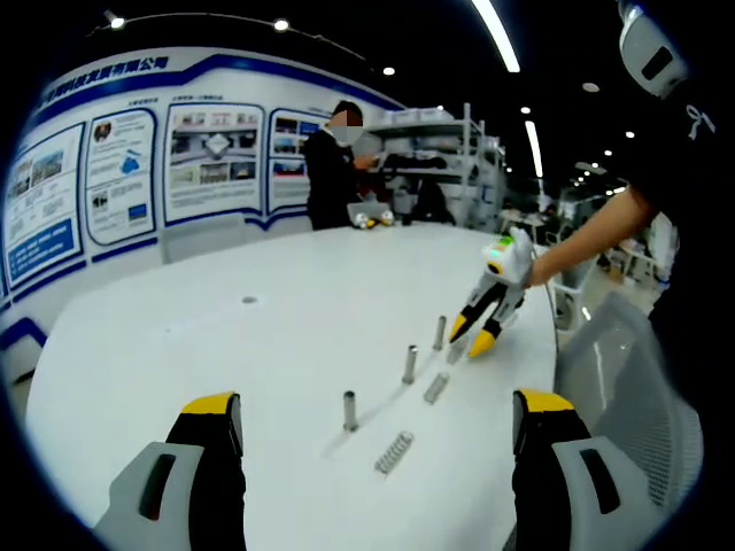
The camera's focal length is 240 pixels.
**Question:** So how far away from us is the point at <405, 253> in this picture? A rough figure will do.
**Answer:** 94 cm.

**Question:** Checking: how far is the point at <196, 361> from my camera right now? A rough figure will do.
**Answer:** 30 cm.

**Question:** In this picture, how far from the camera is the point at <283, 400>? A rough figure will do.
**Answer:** 26 cm.

